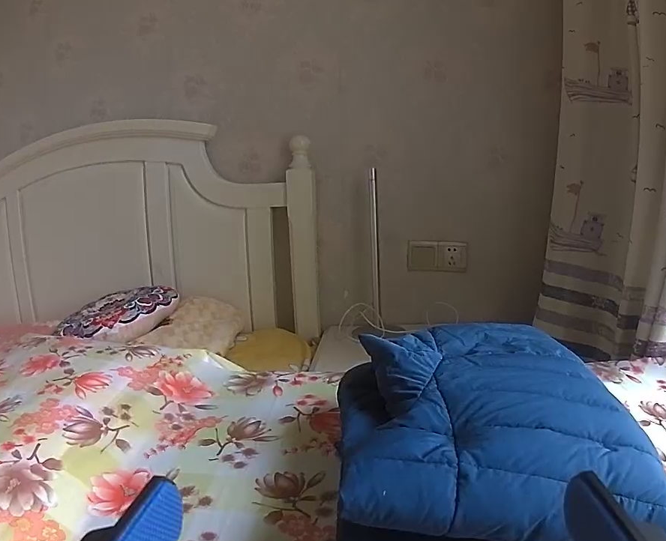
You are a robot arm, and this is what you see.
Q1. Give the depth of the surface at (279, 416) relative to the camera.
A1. 0.53 meters

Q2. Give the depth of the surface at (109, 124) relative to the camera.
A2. 1.29 meters

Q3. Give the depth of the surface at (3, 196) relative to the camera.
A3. 1.37 meters

